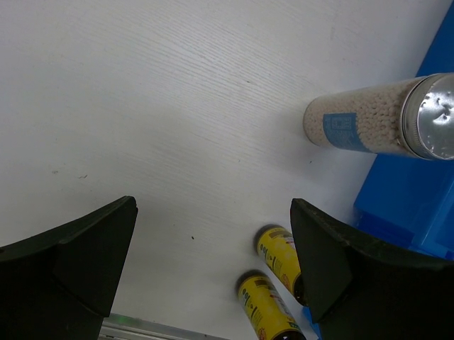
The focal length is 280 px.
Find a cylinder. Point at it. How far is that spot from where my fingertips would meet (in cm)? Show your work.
Where the fingertips would meet: at (211, 204), depth ~ 14.9 cm
Cylinder: at (272, 320), depth ~ 25.2 cm
Ahead = object depth - fingertip depth = 25.2 - 14.9 = 10.3 cm
Right of the fingertips ~ 5.1 cm
Down from the fingertips ~ 11.8 cm
Straight-line distance = sqrt(ahead**2 + right**2 + down**2) = sqrt(10.3**2 + 5.1**2 + 11.8**2) = 16.5 cm
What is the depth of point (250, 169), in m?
0.314
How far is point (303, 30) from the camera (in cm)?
30.1
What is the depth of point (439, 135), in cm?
18.0
